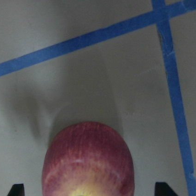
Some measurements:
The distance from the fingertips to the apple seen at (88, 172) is 1.2 in.
